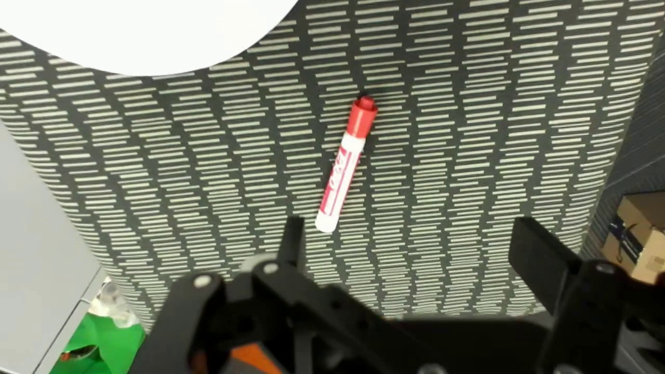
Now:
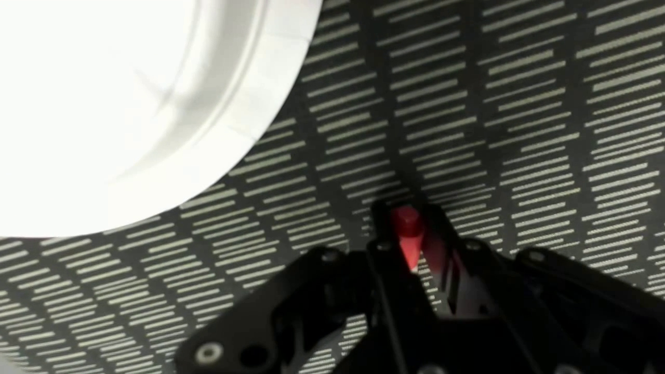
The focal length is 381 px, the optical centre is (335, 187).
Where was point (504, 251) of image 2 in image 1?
[410, 144]
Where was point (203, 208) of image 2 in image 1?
[225, 72]
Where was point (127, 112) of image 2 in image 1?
out of view
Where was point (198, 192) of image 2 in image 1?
[225, 58]
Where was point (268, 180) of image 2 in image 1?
[271, 60]
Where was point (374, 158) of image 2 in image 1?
[339, 58]
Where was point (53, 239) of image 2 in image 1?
[116, 75]
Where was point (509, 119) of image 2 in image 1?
[420, 48]
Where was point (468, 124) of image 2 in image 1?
[397, 46]
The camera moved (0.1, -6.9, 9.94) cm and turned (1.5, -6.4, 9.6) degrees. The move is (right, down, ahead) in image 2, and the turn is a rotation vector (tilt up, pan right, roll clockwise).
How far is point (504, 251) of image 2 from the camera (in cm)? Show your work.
In image 1: (410, 144)
Lens distortion: small
With the camera's turn undone = (410, 144) rotated by (-1.5, 6.4, -9.6) degrees = (447, 137)
Parallax in y = 137 - 251 = -114 px
Pixels from centre = 137 - 187 = -50 px
Depth = (focal length · move down - pixels from centre · move ahead) / parallax = (381 · (-6.9) - (-50) · 9.94) / (-114) = (-2628.9 - (-497)) / (-114) = -2131.9 / (-114) = 18.7 cm
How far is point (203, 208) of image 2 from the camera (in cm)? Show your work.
In image 1: (225, 72)
Lens distortion: small
With the camera's turn undone = (225, 72) rotated by (-1.5, 6.4, -9.6) degrees = (254, 102)
Parallax in y = 102 - 208 = -106 px
Pixels from centre = 102 - 187 = -85 px
Depth = (focal length · move down - pixels from centre · move ahead) / parallax = (381 · (-6.9) - (-85) · 9.94) / (-106) = (-2628.9 - (-844.9)) / (-106) = -1784 / (-106) = 16.8 cm
